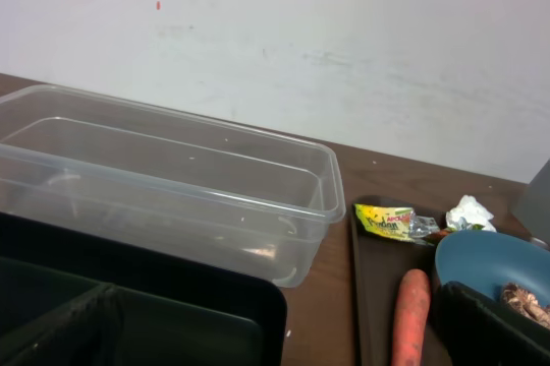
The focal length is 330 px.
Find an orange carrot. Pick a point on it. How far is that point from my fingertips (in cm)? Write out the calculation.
Where the fingertips would meet: pixel (278, 300), depth: about 9.5 cm
Orange carrot: pixel (414, 299), depth: about 29.6 cm
Ahead = object depth - fingertip depth = 29.6 - 9.5 = 20.1 cm
Right of the fingertips: about 12.0 cm
Down from the fingertips: about 7.1 cm
Total distance = sqrt(ahead^2 + right^2 + down^2) = sqrt(20.1^2 + 12.0^2 + 7.1^2) = 24.5 cm
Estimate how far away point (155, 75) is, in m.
0.57
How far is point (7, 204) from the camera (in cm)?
28.1
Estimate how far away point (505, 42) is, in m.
0.53
